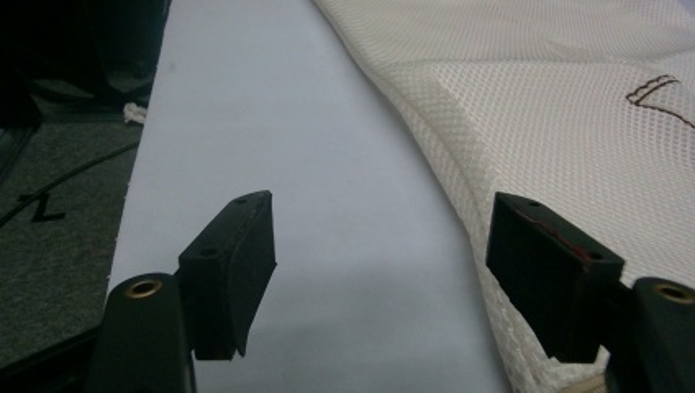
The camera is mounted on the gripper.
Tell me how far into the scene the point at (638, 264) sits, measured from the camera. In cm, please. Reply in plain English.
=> The camera sees the point at (638, 264) at a depth of 15.7 centimeters.
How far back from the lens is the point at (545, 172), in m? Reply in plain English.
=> The point at (545, 172) is at a depth of 0.193 meters.
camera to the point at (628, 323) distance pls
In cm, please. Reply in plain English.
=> Relative to the camera, the point at (628, 323) sits at a depth of 6.3 centimeters.
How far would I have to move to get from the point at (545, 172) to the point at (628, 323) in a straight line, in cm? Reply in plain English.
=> The real-world distance between the point at (545, 172) and the point at (628, 323) is approximately 14.6 centimeters.
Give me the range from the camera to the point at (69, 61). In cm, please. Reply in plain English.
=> The point at (69, 61) has a depth from the camera of 103.9 centimeters.
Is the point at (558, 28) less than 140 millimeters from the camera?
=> no
